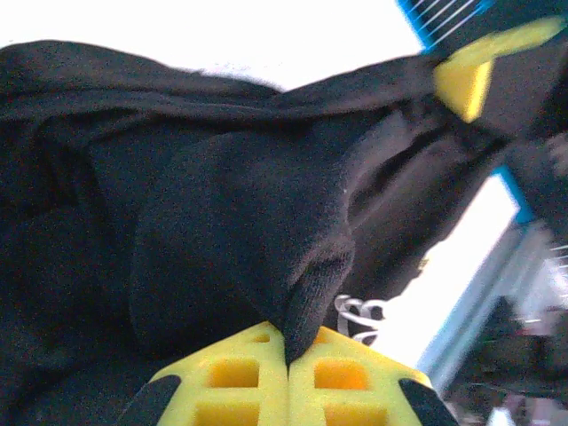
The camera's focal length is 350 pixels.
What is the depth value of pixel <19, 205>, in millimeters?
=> 225
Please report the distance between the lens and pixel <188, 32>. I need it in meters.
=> 0.340
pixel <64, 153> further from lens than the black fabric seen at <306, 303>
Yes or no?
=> Yes.
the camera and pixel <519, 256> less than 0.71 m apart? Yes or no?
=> Yes.
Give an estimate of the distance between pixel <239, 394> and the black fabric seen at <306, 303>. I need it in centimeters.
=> 2.5
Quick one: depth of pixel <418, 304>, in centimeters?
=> 39.0
